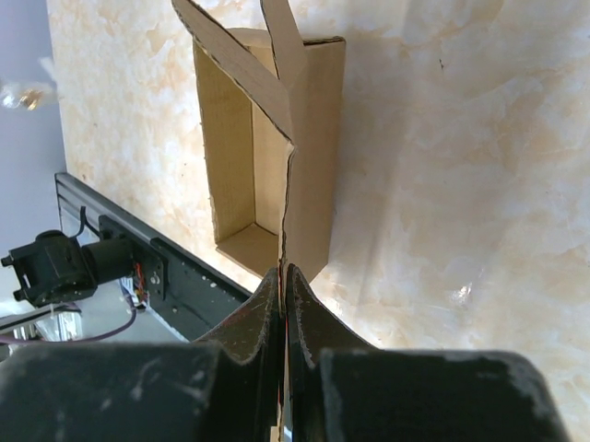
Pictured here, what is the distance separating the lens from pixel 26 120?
649 millimetres

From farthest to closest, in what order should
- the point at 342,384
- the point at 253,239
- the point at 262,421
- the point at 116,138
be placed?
the point at 116,138 → the point at 253,239 → the point at 262,421 → the point at 342,384

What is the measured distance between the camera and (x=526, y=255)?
0.710 ft

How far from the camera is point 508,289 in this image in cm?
22.7

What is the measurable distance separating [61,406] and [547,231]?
0.242 metres

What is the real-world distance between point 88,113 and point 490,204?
590 millimetres

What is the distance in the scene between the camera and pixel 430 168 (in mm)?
242

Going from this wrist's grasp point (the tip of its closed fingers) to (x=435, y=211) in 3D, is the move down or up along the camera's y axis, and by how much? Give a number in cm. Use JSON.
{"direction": "up", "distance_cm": 2.9}

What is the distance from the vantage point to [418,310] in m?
0.271

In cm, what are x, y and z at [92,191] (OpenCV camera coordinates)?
(-35.0, -5.6, 62.1)

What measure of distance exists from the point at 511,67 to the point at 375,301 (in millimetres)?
186

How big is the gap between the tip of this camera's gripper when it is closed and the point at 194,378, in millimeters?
118

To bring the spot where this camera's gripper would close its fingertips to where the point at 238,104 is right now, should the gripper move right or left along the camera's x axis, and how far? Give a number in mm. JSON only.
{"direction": "left", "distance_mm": 41}

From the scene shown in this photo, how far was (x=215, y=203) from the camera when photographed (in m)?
0.309

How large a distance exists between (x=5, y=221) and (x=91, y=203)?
0.214m

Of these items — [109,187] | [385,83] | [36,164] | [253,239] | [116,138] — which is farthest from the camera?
[36,164]

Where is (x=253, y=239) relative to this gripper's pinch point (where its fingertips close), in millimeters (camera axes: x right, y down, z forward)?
(-34, -6, 185)

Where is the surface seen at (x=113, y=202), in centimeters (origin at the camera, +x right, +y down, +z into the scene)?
(-29.1, -3.5, 57.7)

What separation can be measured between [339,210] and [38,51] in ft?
2.138

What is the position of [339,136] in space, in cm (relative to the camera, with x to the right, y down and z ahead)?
(3.5, -6.8, 28.1)

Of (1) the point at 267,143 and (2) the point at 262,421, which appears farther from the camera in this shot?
(1) the point at 267,143

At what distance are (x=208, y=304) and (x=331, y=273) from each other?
0.660ft

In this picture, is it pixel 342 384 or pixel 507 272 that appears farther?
pixel 507 272

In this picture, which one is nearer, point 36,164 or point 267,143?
point 267,143

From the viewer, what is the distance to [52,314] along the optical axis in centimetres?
85.3

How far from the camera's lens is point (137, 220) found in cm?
53.7

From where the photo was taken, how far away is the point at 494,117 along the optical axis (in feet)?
0.692
